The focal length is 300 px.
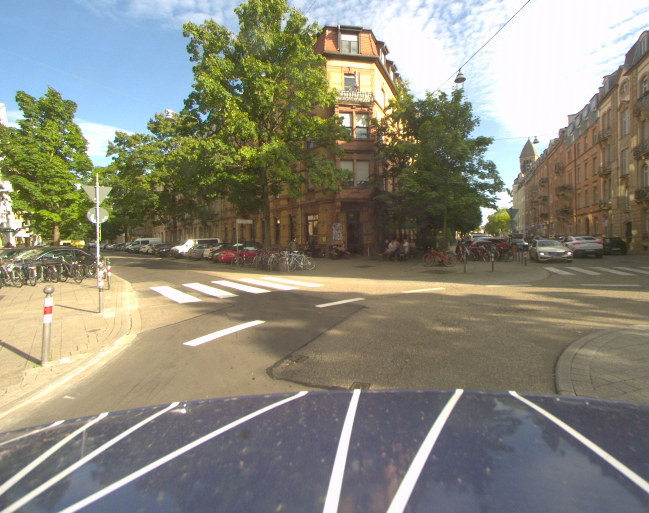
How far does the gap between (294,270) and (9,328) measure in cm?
1019

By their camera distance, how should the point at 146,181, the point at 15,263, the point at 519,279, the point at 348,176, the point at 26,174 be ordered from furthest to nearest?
the point at 146,181 → the point at 26,174 → the point at 348,176 → the point at 15,263 → the point at 519,279

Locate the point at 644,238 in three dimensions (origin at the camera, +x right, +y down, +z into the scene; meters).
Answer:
(26.15, -1.44, 21.81)

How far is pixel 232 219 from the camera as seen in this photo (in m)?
38.3

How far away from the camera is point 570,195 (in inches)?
1481

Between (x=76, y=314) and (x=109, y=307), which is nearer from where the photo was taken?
(x=76, y=314)

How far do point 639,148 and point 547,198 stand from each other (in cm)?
3396

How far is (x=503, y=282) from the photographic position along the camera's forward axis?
409 inches

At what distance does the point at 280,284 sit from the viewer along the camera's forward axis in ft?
39.8

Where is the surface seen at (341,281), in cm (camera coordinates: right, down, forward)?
(80, 99, 1243)

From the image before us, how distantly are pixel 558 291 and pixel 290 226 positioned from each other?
2240cm

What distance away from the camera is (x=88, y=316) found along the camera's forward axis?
25.3ft

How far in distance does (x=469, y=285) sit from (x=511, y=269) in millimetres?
5443

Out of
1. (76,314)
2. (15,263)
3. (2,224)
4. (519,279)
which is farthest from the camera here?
(2,224)

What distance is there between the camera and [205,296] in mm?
9948

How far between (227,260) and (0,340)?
15.1 m

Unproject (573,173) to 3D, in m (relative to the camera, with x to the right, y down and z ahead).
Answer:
(34.97, -11.61, 38.09)

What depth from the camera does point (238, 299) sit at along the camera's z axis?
30.0 ft

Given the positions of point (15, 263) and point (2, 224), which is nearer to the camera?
point (15, 263)

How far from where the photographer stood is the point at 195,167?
2027 cm

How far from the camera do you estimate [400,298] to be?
8224 mm

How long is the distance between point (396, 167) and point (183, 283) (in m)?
18.5

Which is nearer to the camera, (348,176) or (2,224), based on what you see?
(348,176)
